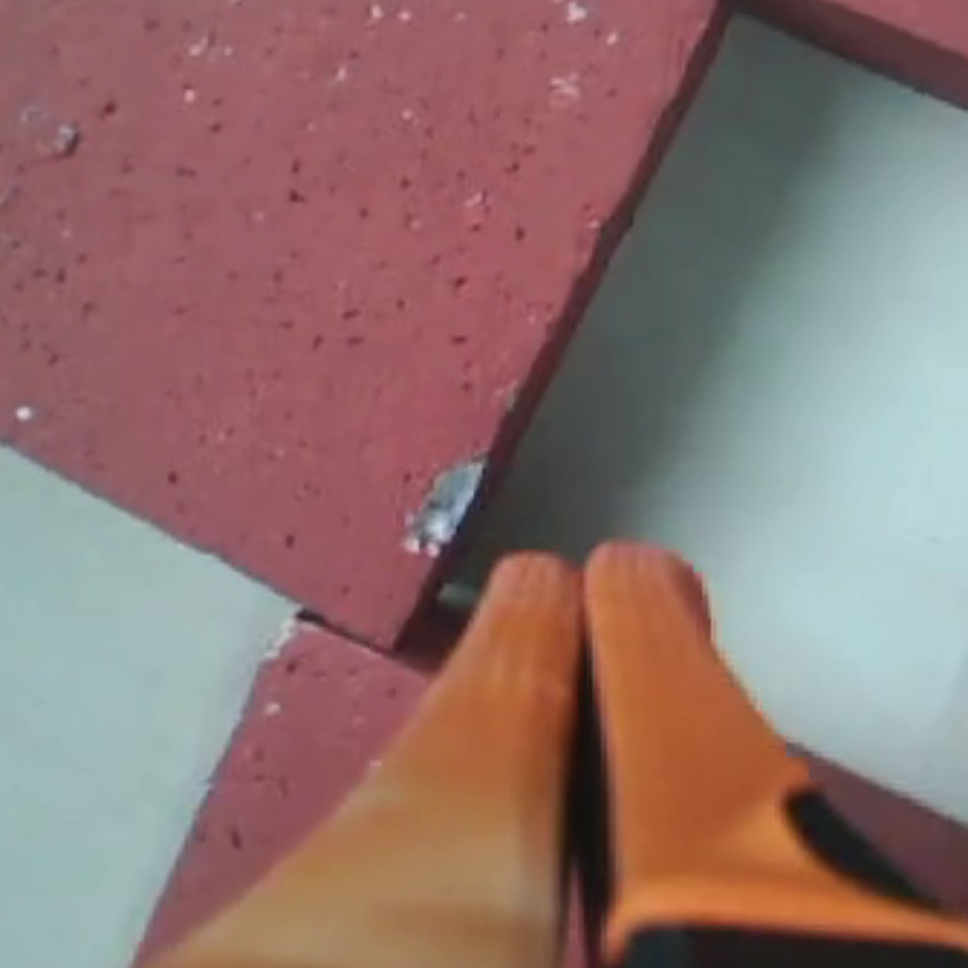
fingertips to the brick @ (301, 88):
13.3cm.
